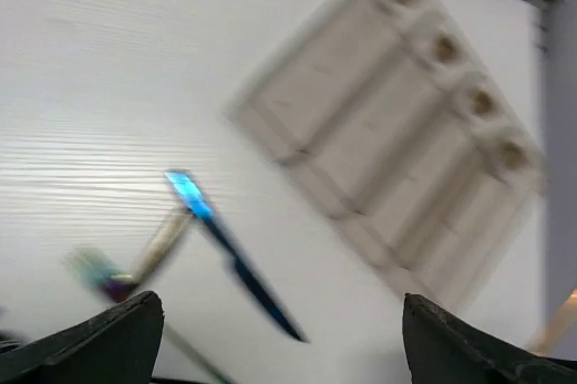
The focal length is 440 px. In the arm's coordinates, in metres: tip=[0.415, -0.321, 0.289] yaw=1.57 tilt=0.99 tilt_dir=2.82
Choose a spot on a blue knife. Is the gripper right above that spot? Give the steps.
Blue knife: at (233, 256)
Where the gripper would land: (161, 279)
Gap right in the image ≈ 0.067 m
Gap up in the image ≈ 0.022 m
Image right, in the arm's axes = (cos(yaw), sin(yaw)) = (cos(1.57), sin(1.57)) = (0.001, 1.000)
Image up, in the arm's axes = (-sin(yaw), cos(yaw)) = (-1.000, 0.001)
Move = gap right · image right + gap up · image up = 0.067 · (0.001, 1.000) + 0.022 · (-1.000, 0.001) = (-0.022, 0.067) m
New position = tip + move = (0.415, -0.321) + (-0.022, 0.067) = (0.393, -0.254) m
Length of the move = √((-0.022)² + 0.067²) = 0.071 m
Lined up (within 0.02 m)? 0.071 ≥ 0.02, so no
